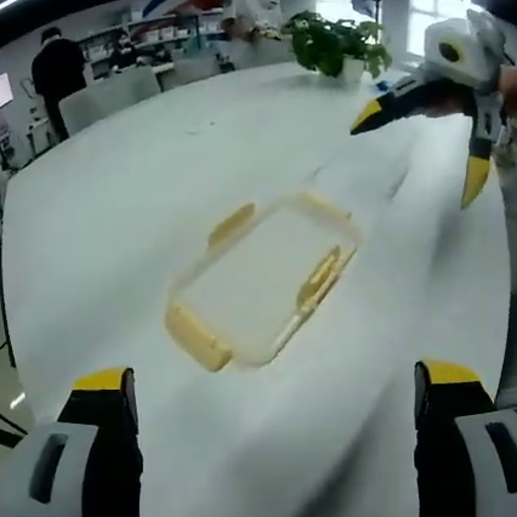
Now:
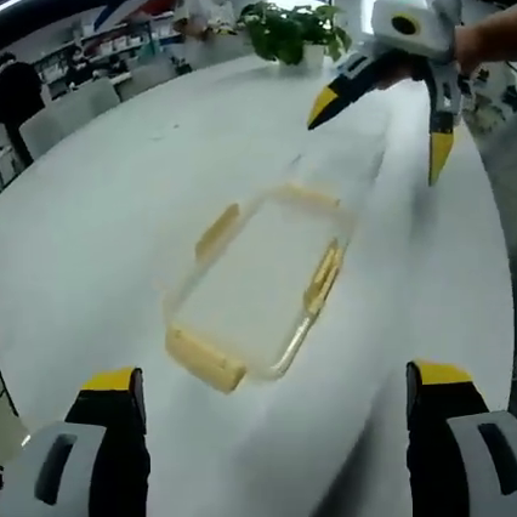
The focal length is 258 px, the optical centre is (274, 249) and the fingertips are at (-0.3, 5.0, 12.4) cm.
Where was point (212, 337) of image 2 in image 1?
[207, 319]
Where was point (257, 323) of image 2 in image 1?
[253, 314]
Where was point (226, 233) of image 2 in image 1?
[239, 229]
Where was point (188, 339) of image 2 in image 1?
[186, 316]
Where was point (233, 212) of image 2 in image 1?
[248, 211]
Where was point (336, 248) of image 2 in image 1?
[338, 255]
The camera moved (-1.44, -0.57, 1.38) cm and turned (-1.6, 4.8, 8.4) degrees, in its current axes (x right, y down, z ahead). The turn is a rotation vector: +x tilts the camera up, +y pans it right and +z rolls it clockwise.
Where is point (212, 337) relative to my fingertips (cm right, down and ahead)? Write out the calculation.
Same point in image 1: (207, 319)
Lens distortion: too large to triangulate
Depth ~ 18.1 cm
Right of the camera ~ -4.7 cm
Down from the camera ~ 6.6 cm
Offset = (right, down, depth) - fingertips = (-4.7, 6.6, 18.1) - (-0.3, 5.0, 12.4) = (-4.4, 1.6, 5.7) cm
Between the fingers? no
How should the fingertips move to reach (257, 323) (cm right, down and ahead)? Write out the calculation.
Same point in image 1: (253, 314)
Lens distortion: too large to triangulate
Depth ~ 18.8 cm
Right of the camera ~ -1.3 cm
Down from the camera ~ 5.6 cm
Offset = (right, down, depth) - fingertips = (-1.3, 5.6, 18.8) - (-0.3, 5.0, 12.4) = (-1.0, 0.6, 6.4) cm
Between the fingers? no
